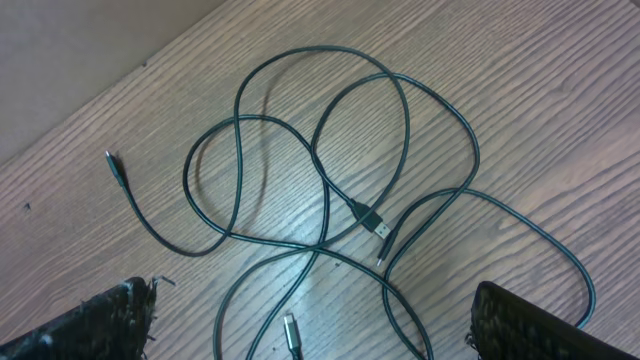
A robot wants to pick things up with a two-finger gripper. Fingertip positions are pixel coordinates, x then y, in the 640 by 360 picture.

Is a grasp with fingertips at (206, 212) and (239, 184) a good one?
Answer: No

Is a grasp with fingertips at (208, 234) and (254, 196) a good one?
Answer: Yes

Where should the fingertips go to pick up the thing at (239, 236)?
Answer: [[204, 234], [253, 205]]

